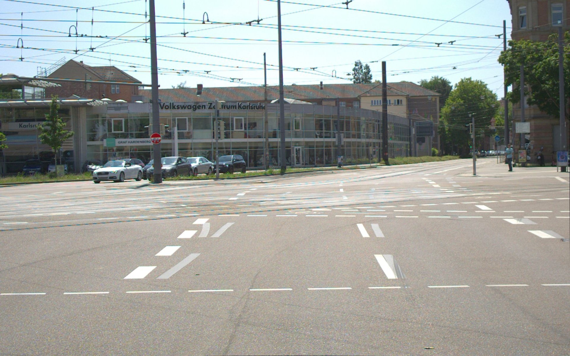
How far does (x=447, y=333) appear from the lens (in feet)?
29.3

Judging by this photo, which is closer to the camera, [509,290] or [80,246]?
[509,290]

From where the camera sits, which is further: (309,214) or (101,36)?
(101,36)

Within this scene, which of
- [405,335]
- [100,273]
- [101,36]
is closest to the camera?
[405,335]

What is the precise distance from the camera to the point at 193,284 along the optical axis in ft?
40.5

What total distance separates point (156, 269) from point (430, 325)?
567 cm

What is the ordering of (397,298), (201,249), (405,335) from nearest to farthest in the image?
(405,335) → (397,298) → (201,249)

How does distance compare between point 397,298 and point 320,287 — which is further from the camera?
point 320,287

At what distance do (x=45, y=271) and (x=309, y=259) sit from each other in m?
3.87

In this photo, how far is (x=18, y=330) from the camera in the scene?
9.05m

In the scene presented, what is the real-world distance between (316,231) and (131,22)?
12.3 m

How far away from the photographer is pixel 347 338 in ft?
28.2

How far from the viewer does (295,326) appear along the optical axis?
9.34 meters

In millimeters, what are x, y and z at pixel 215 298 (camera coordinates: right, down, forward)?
(-744, 1360, 11219)

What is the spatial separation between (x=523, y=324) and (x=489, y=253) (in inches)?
268

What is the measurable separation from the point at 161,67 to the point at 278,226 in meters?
35.9

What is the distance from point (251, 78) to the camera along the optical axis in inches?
2210

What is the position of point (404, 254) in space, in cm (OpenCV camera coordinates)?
(189, 125, 1585)

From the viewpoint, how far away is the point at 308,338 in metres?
8.69

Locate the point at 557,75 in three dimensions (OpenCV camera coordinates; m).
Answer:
(21.22, -7.59, 78.74)

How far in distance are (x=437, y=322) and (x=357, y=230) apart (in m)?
10.8

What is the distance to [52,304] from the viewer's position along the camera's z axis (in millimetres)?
10751

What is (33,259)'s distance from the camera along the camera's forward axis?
15.3 meters
